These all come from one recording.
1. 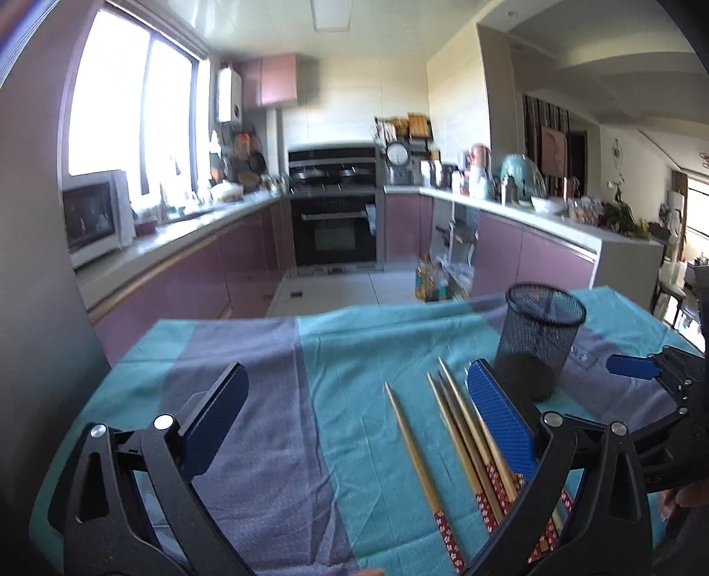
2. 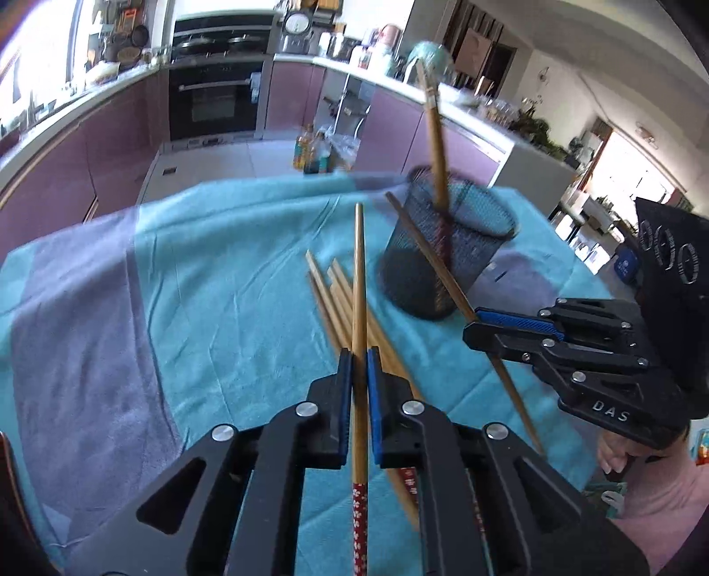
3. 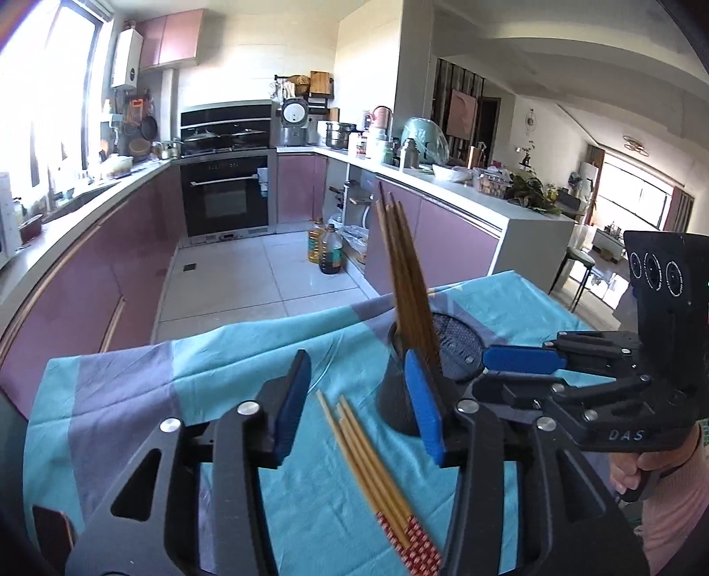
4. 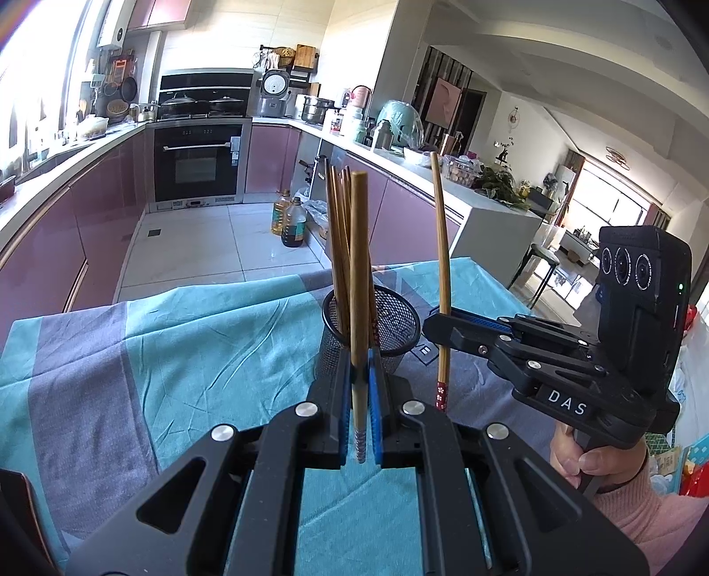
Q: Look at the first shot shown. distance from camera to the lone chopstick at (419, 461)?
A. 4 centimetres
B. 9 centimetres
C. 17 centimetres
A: C.
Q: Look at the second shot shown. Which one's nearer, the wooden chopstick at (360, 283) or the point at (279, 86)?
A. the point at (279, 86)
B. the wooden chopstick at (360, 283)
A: B.
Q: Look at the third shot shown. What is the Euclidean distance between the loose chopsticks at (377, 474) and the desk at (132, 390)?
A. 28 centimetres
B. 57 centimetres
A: A.
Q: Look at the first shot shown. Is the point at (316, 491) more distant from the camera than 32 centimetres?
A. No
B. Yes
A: A.
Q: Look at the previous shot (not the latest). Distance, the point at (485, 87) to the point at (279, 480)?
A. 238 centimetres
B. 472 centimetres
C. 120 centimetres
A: B.
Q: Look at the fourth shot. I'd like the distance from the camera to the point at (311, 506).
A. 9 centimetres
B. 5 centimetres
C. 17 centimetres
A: C.
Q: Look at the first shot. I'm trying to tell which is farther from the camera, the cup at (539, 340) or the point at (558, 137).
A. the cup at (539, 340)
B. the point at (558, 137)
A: B.
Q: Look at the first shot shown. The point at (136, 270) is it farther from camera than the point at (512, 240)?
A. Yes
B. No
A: B.
